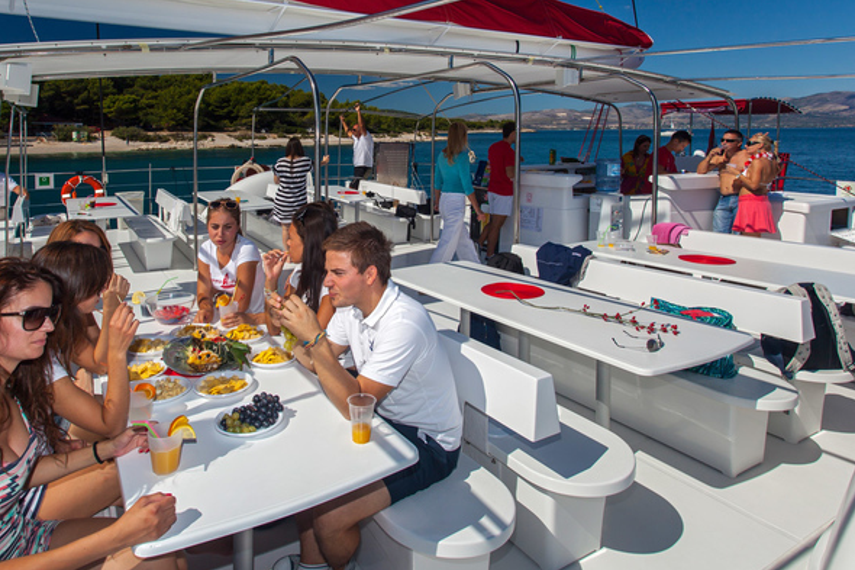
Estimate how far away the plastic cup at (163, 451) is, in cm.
141.8
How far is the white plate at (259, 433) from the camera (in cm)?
159.8
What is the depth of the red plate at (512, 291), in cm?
288.7
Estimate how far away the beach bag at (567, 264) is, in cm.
377.4
